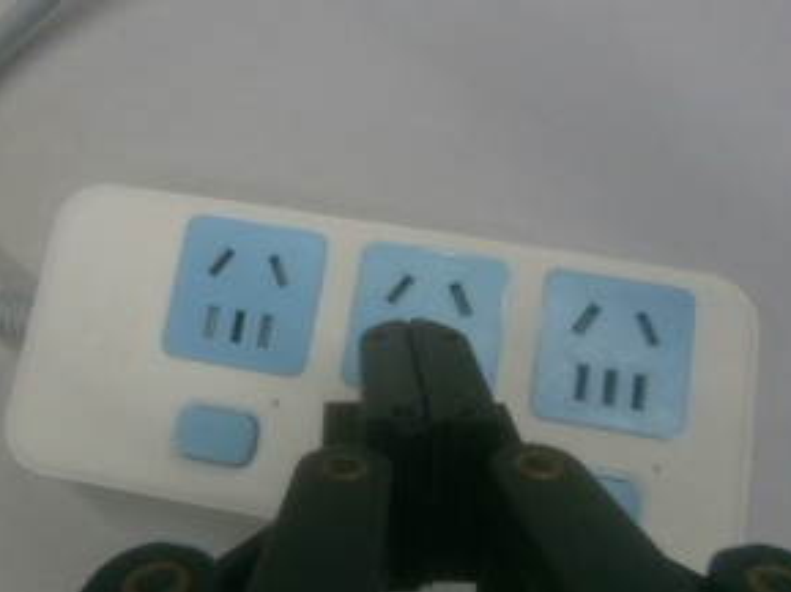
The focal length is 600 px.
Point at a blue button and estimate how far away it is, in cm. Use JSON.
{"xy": [212, 437], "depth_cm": 13.1}
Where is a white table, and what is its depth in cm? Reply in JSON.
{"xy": [666, 124], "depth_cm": 17.0}
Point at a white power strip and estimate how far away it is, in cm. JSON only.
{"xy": [105, 248], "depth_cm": 14.0}
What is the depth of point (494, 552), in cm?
7.1
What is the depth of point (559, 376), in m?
0.130
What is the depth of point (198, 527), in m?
0.157
